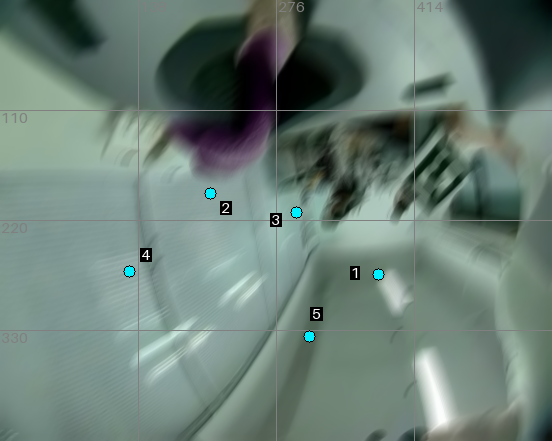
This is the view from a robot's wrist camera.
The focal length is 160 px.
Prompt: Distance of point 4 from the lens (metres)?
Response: 0.50 m

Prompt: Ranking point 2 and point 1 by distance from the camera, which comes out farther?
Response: point 1

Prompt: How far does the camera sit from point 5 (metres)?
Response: 2.66 m

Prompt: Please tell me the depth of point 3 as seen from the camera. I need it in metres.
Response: 3.28 m

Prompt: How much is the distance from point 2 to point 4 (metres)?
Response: 0.71 m

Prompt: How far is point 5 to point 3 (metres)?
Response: 2.49 m

